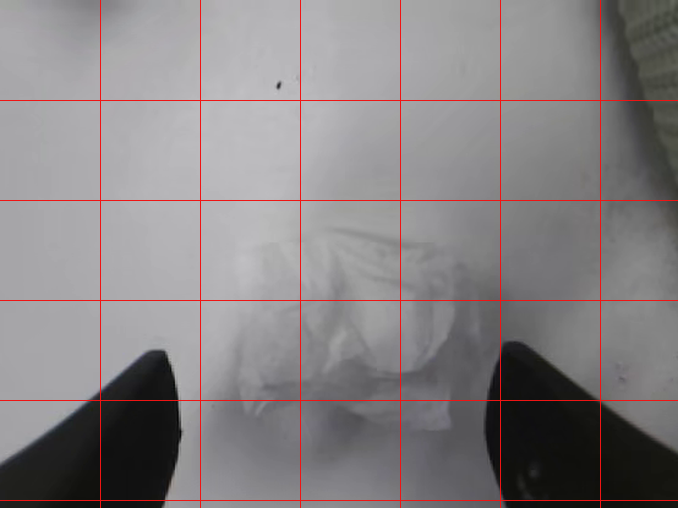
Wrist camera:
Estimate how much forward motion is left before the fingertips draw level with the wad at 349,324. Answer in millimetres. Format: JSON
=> {"answer_mm": 31}
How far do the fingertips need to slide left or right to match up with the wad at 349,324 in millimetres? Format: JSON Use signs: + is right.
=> {"right_mm": 4}
